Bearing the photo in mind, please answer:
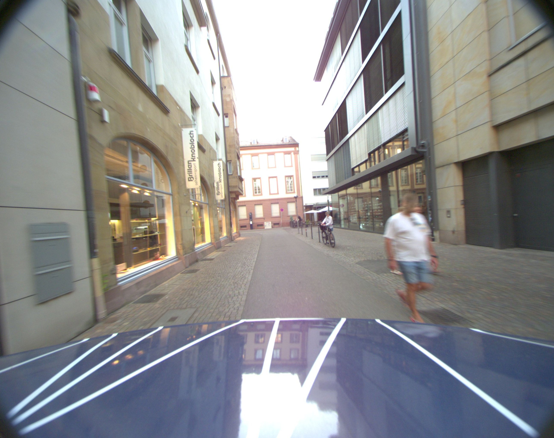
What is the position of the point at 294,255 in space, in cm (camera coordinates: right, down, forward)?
(72, 152, 862)

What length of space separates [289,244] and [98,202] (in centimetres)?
967

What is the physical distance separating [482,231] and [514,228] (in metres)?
0.72

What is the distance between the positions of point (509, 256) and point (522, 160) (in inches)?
114

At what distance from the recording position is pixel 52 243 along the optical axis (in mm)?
2529

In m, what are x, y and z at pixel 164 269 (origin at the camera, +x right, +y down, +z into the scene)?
(-3.32, 1.40, 5.66)

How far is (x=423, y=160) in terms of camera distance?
28.2 ft

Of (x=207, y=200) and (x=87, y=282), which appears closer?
(x=87, y=282)

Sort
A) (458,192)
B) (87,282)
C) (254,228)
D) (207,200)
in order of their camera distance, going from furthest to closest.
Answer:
(254,228), (207,200), (458,192), (87,282)

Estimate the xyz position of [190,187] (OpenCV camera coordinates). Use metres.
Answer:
(-3.12, -1.20, 6.90)

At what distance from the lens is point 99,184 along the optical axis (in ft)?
11.7

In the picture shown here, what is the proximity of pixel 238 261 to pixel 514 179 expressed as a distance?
9.57 meters

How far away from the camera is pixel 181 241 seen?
6.51 m

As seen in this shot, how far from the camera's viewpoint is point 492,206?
629cm

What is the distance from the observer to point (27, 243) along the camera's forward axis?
2263 millimetres

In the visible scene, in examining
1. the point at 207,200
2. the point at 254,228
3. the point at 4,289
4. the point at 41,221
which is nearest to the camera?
the point at 4,289

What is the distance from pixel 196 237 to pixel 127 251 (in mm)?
5489

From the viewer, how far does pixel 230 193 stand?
15.6 metres

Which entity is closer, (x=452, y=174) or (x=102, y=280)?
(x=102, y=280)

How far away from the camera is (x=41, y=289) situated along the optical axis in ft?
7.79

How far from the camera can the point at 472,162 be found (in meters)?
6.72

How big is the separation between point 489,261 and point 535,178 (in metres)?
2.71

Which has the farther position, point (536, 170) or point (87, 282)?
point (536, 170)
